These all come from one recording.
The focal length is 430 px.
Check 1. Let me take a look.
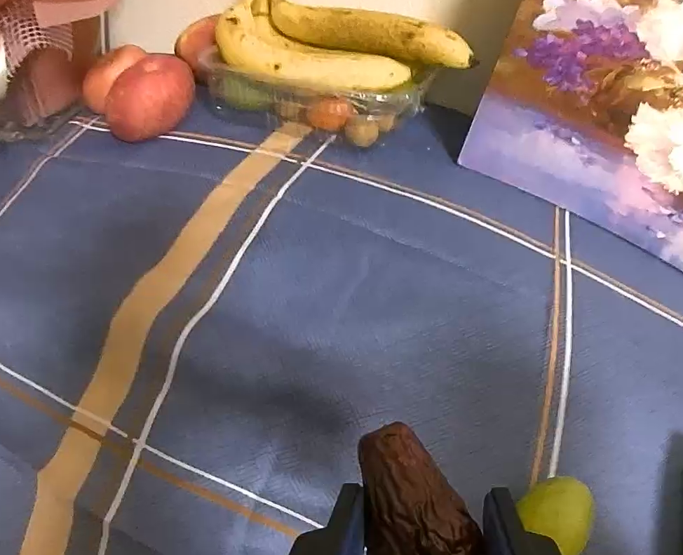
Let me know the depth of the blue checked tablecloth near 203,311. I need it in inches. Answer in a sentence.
The camera is separated from the blue checked tablecloth near 203,311 by 8.8 in.
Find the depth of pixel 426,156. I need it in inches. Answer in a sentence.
The scene depth at pixel 426,156 is 13.2 in.
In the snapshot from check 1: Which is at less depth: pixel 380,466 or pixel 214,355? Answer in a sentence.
Pixel 380,466 and pixel 214,355 differ in depth, and the closer of them is pixel 380,466.
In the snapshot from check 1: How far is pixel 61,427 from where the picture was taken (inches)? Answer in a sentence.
The estimated depth of pixel 61,427 from the camera is 6.9 in.
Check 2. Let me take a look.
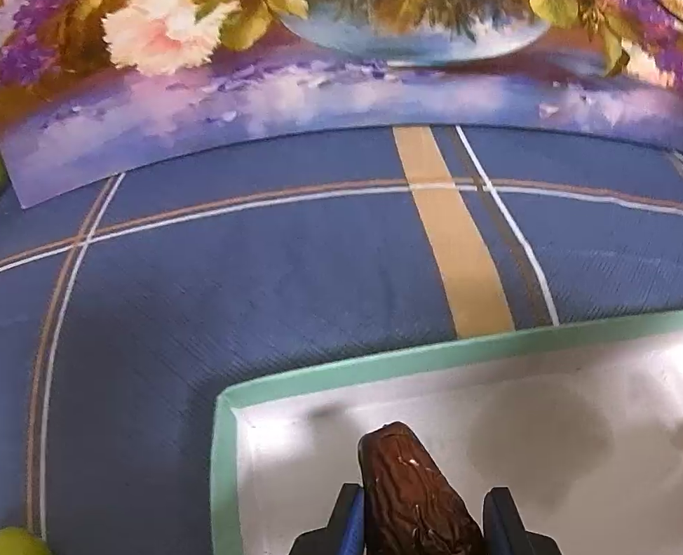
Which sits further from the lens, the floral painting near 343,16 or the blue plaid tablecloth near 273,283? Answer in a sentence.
Of the pair the blue plaid tablecloth near 273,283 and the floral painting near 343,16, the one farther out is the floral painting.
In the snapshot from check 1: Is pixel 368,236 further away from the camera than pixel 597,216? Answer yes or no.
No
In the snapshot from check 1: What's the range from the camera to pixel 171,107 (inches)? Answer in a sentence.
Pixel 171,107 is at a depth of 12.3 in.
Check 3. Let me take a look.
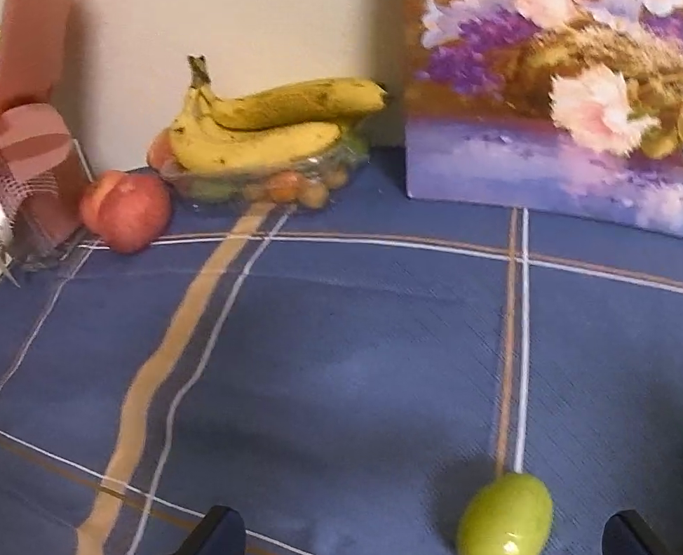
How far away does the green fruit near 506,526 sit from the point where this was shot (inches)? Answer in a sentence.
The distance between the lens and the green fruit near 506,526 is 5.5 in.
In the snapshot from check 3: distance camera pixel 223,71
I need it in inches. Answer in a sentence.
From the look of it, pixel 223,71 is 16.3 in from the camera.
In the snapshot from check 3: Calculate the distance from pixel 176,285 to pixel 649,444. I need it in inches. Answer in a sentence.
The actual distance between pixel 176,285 and pixel 649,444 is close to 13.8 in.
